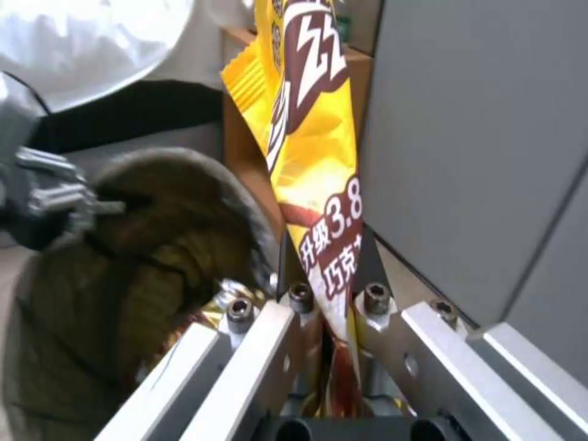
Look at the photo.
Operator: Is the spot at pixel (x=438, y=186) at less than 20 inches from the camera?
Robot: no
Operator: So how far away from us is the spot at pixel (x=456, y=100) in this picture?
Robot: roughly 29.3 inches
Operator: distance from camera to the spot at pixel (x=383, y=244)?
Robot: roughly 41.9 inches
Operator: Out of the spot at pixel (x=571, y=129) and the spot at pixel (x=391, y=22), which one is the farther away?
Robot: the spot at pixel (x=391, y=22)
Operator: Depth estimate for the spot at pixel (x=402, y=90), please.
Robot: roughly 33.9 inches
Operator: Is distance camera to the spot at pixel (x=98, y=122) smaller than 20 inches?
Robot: no
